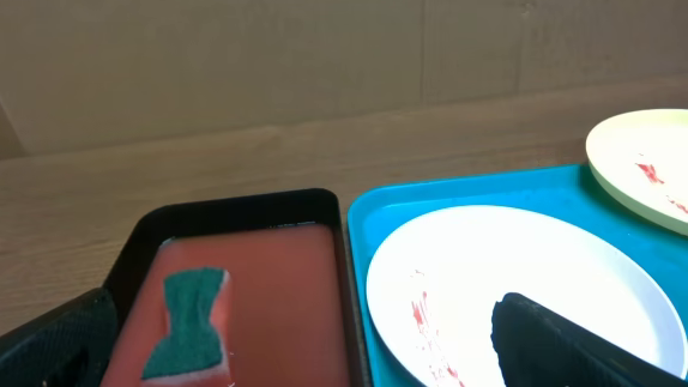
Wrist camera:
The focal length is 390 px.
If one sentence says the sponge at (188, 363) is not left of centre and another says the sponge is not right of centre, which sentence is wrong, the first or the second?
1: the second 2: the first
-> 2
If the image were mirrored left to right before planning, on which side, right or left, would the sponge appear?
1: left 2: right
-> 2
